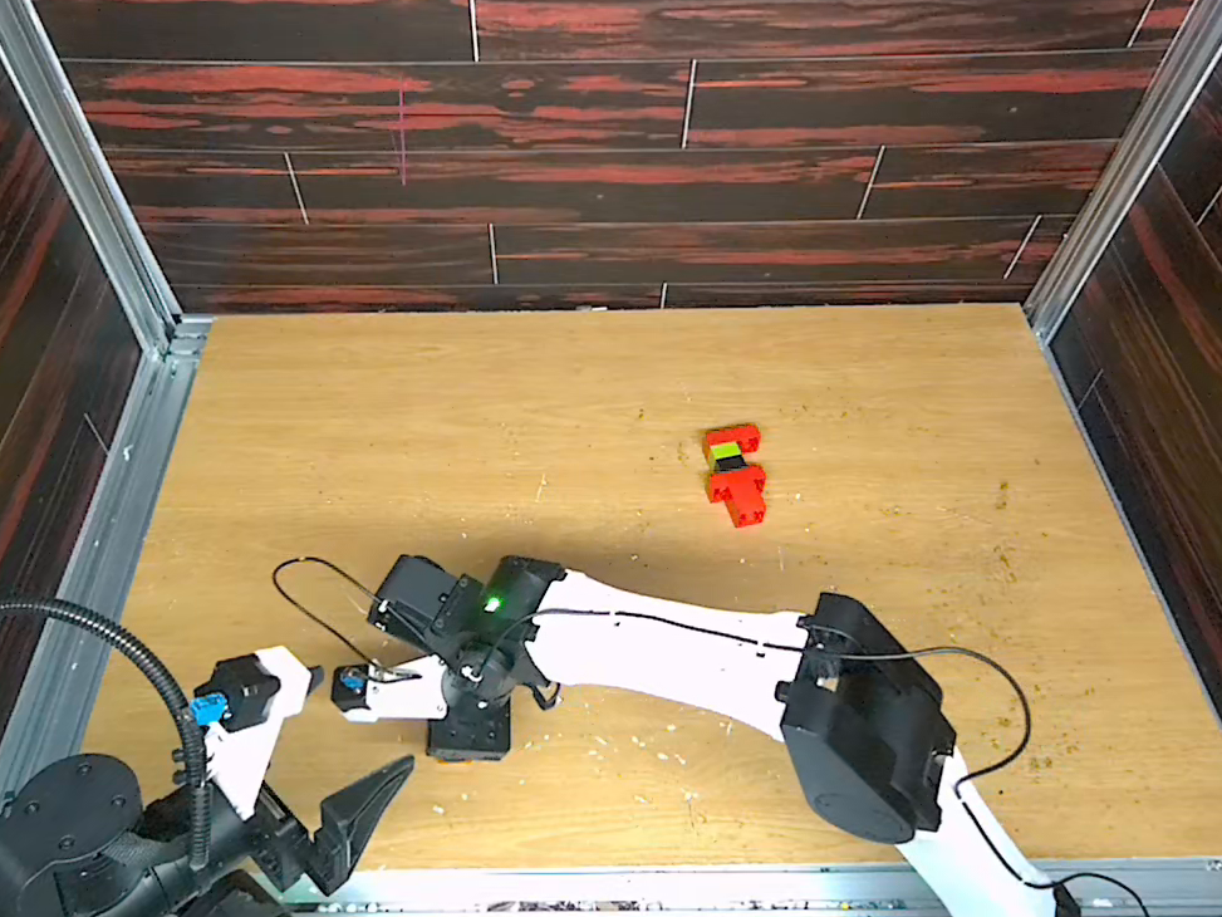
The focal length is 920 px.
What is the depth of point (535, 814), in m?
0.838
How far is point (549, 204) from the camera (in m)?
1.105
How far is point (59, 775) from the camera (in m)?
0.458
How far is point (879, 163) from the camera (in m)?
1.064
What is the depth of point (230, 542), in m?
1.023
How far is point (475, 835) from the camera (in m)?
0.832
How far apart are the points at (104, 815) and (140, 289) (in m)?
0.875
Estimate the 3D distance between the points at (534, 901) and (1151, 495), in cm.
80.1
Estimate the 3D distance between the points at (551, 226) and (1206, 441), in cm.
74.1
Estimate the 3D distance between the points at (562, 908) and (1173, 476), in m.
0.785
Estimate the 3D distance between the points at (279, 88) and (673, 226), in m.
0.480
